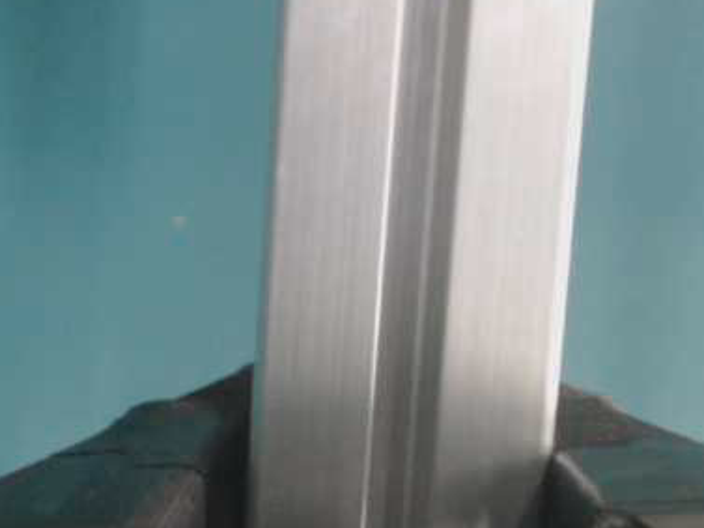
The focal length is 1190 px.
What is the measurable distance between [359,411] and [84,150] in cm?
31.3

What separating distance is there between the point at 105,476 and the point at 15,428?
0.331 m

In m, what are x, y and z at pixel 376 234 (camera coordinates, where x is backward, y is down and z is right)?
(-0.112, -0.003, 0.002)

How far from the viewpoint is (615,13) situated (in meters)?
0.413

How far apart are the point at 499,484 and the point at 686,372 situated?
32.8cm

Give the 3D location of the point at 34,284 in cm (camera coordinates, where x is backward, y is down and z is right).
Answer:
(-40.9, 0.7, -10.9)

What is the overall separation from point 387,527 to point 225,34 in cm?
31.1

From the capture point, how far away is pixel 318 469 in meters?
0.113

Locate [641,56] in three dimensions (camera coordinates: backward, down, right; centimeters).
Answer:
(-41.5, -7.2, 10.1)

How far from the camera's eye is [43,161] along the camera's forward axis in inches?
16.05

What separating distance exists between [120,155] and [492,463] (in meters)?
0.315

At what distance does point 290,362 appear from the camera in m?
0.112

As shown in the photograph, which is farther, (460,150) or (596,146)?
(596,146)

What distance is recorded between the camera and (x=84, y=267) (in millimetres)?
409

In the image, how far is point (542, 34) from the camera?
0.361 ft

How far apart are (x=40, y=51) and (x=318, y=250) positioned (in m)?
0.320

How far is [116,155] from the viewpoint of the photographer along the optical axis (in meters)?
0.408

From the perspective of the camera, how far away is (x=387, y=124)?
0.111 m

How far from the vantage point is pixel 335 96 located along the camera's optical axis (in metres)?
0.111

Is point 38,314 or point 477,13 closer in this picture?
point 477,13
